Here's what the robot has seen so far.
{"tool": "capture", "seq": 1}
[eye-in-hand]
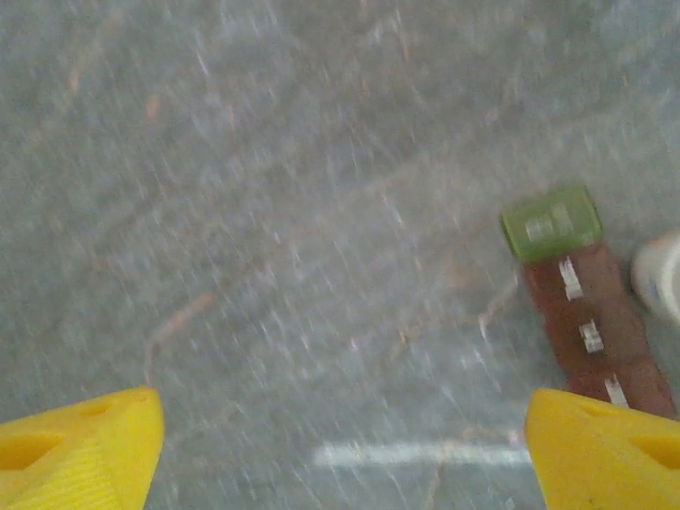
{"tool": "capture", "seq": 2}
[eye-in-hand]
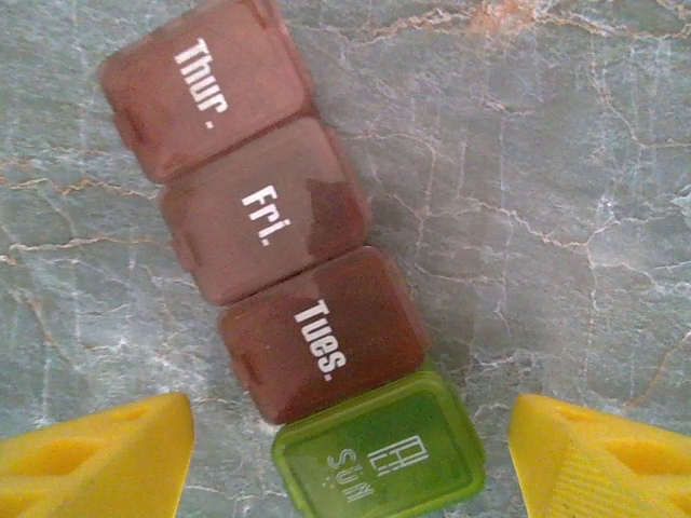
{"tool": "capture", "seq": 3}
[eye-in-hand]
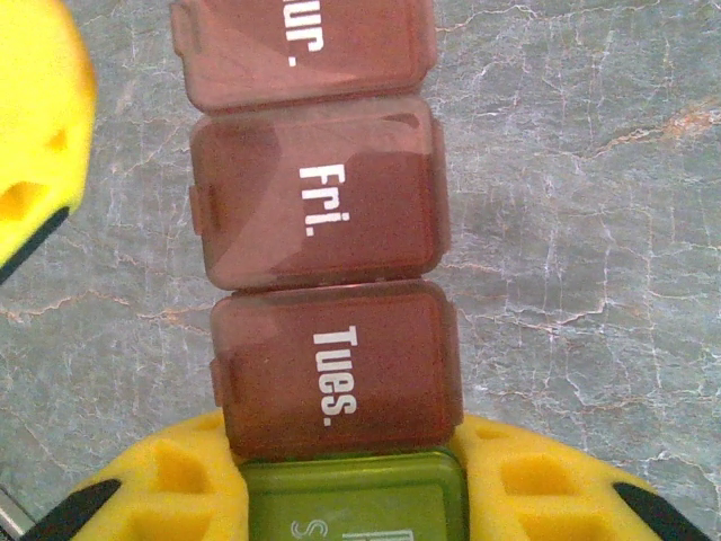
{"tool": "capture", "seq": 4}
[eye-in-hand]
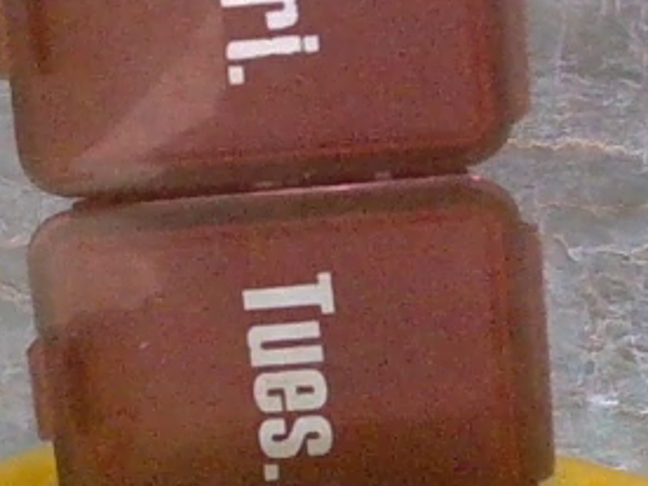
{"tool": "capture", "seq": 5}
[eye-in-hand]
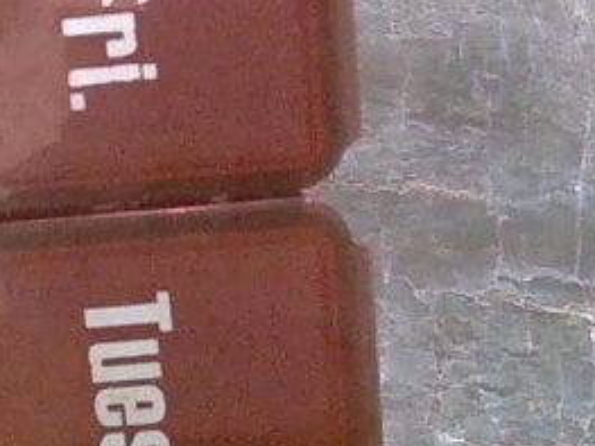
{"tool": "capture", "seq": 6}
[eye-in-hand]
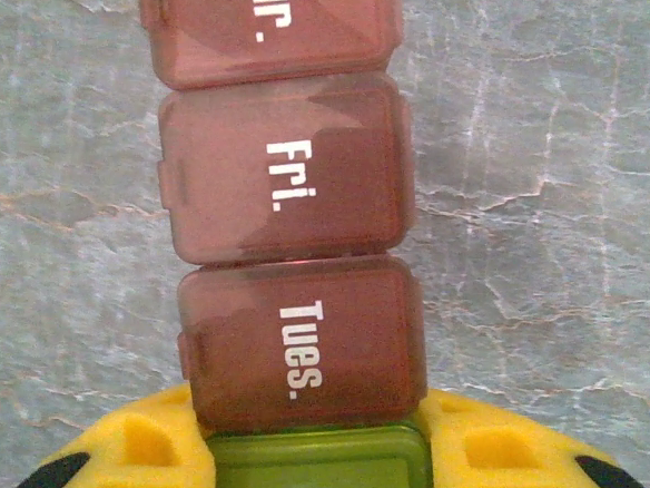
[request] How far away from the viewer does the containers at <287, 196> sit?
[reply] 0.07 m
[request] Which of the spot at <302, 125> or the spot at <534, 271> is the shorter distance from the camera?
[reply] the spot at <302, 125>
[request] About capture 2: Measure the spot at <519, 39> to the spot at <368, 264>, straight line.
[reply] 0.07 m
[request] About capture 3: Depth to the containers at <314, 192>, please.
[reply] 0.07 m
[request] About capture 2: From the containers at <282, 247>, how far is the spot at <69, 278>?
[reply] 0.08 m
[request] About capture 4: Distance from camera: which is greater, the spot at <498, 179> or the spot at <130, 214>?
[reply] the spot at <498, 179>
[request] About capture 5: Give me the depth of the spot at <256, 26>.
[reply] 0.07 m
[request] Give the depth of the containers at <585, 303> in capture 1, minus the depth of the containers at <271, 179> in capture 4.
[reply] 0.12 m
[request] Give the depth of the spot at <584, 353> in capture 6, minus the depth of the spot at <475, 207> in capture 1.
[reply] -0.12 m
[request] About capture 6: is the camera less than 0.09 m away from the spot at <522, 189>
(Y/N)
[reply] N
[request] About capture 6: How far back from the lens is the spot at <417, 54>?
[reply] 0.13 m
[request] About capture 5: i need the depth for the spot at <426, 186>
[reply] 0.19 m
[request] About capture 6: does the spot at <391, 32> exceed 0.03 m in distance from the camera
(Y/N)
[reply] Y
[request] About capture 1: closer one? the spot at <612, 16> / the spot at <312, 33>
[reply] the spot at <612, 16>
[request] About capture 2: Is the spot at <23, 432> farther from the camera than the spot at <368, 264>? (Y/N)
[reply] Y
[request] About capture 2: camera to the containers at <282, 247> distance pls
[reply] 0.07 m
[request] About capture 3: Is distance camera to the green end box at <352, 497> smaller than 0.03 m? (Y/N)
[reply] N
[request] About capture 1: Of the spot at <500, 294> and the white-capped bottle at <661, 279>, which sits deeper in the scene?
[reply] the spot at <500, 294>
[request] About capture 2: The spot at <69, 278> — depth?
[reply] 0.12 m
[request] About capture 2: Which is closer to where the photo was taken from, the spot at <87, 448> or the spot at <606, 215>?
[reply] the spot at <87, 448>
